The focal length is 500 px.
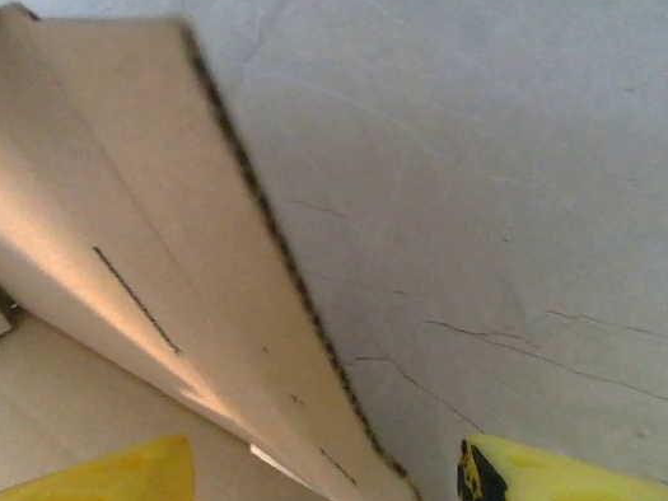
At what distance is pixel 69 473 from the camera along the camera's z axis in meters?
0.074

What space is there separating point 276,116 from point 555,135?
0.246 ft

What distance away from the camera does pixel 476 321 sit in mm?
105

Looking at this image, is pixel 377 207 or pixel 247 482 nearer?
pixel 377 207

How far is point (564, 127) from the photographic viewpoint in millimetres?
89

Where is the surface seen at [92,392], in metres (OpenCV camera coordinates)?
(-0.110, 0.064, 0.219)

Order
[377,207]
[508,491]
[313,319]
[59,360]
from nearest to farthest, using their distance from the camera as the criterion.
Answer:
[508,491] < [377,207] < [313,319] < [59,360]

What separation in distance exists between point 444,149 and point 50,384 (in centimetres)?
22.0

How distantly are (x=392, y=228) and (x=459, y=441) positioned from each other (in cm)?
5.1

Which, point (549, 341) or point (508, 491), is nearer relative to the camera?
point (508, 491)

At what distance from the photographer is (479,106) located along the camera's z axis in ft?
0.326

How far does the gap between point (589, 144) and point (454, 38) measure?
0.034 metres

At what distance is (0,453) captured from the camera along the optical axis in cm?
21.1

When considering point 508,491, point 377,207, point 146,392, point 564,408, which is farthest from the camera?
point 146,392

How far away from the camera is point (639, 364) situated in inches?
3.35

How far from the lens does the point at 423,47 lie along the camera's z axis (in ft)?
0.348

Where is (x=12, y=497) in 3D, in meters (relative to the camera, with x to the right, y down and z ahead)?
(-0.045, 0.035, 0.067)

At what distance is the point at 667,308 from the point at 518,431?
3.8 centimetres

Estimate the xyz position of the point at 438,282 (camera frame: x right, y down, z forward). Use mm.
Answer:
(23, 7, 110)

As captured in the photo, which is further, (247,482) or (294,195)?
(247,482)

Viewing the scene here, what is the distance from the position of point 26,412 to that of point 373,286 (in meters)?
0.195

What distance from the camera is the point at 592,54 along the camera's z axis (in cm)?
8.5

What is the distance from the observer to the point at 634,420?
8.7 centimetres
